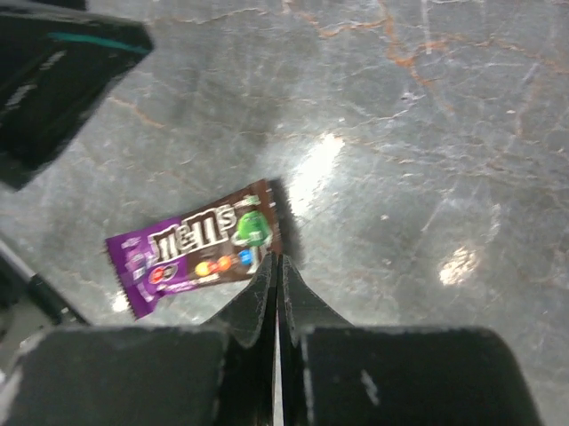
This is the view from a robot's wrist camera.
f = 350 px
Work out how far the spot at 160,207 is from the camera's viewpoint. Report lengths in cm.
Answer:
26.0
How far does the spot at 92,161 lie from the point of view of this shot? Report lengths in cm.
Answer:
28.2
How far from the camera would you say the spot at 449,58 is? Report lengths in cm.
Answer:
18.2
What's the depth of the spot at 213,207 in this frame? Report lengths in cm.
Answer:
22.7
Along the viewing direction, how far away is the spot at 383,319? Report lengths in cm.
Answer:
20.8
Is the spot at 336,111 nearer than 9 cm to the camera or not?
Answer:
No.
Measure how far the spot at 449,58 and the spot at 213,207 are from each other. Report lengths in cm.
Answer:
16.1
